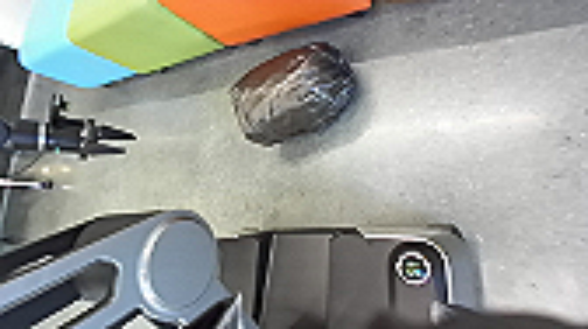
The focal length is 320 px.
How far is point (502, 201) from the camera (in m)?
0.733
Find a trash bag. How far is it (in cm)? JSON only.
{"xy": [295, 96], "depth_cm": 85.1}
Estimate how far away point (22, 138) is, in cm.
57.0
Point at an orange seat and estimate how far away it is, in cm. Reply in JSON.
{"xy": [264, 15], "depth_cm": 98.4}
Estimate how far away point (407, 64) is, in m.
0.910
